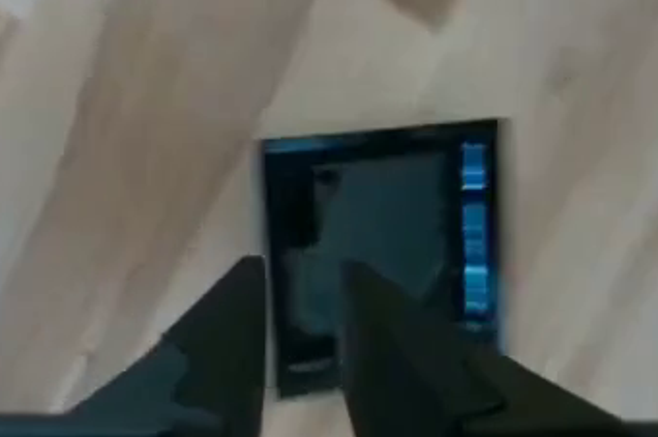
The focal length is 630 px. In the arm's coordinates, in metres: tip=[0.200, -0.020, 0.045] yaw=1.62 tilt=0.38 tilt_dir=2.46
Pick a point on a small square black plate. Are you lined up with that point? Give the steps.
Small square black plate: pixel (380, 196)
Going straight down, the gripper lands at: (247, 249)
Offset right in the picture ~ 0.034 m
Offset up in the picture ~ 0.012 m
Picture right, in the arm's axes = (cos(yaw), sin(yaw)) = (cos(1.62), sin(1.62)) = (-0.049, 0.999)
Picture up, in the arm's axes = (-sin(yaw), cos(yaw)) = (-0.999, -0.049)
Move = offset right * picture right + offset up * picture up = 0.034 * (-0.049, 0.999) + 0.012 * (-0.999, -0.049) = (-0.014, 0.033) m
New position = tip + move = (0.200, -0.020) + (-0.014, 0.033) = (0.186, 0.013) m
Distance to move = sqrt((-0.014)**2 + 0.033**2) = 0.036 m
Lined up (within 0.02 m)? 0.036 >= 0.02, so no
